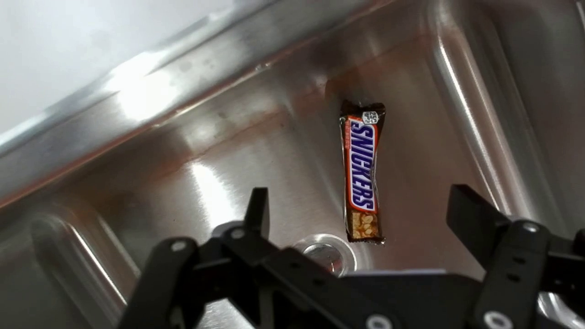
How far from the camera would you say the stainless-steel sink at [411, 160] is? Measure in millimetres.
293 millimetres.
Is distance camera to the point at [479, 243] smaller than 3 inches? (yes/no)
No.
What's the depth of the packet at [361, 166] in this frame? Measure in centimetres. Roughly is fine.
28 centimetres.
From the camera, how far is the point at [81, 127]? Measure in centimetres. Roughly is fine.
18 centimetres.
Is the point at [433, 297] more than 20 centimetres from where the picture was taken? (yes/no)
No.
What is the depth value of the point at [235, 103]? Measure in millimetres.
289 millimetres.
